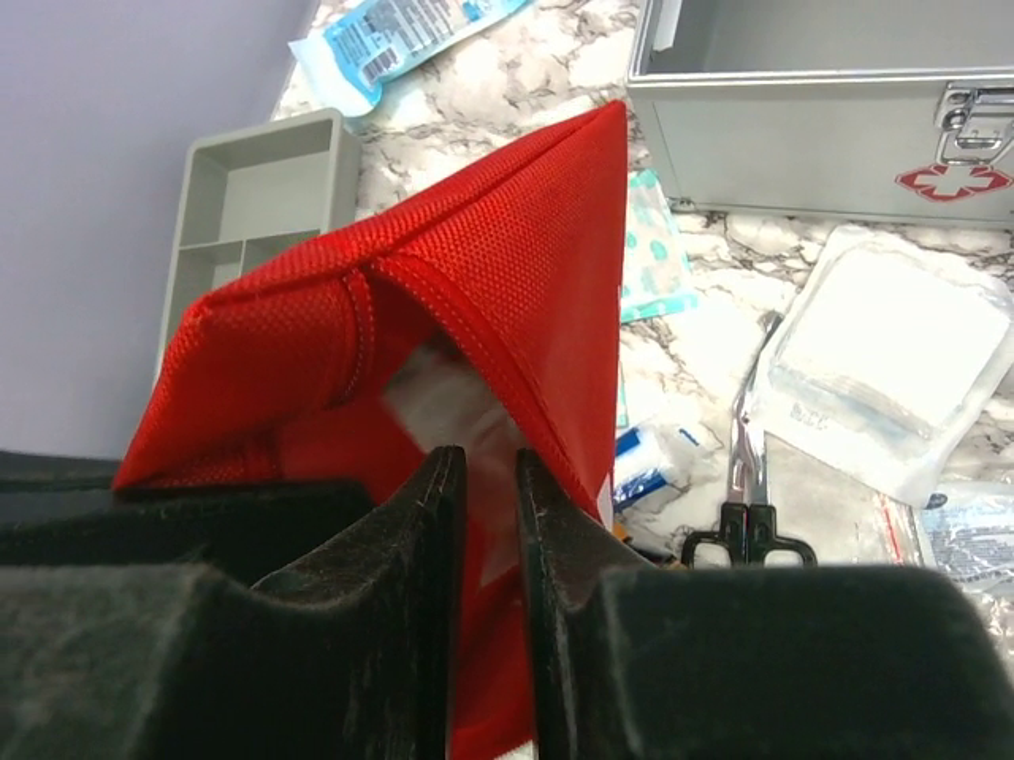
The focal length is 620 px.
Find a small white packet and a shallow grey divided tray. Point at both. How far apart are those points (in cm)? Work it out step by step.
Small white packet: pixel (889, 355), depth ≈ 28.4 cm
Shallow grey divided tray: pixel (273, 186), depth ≈ 47.5 cm
Difference across the image ≈ 38.4 cm
Depth difference = 47.5 − 28.4 = 19.1 cm
Total distance = √(difference across the image² + depth difference²) = √(38.4² + 19.1²) = 42.9 cm
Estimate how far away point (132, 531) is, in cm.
11.1
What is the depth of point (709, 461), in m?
0.32
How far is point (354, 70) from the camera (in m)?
0.43
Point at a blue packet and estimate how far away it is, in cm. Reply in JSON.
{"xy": [385, 38], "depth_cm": 43.0}
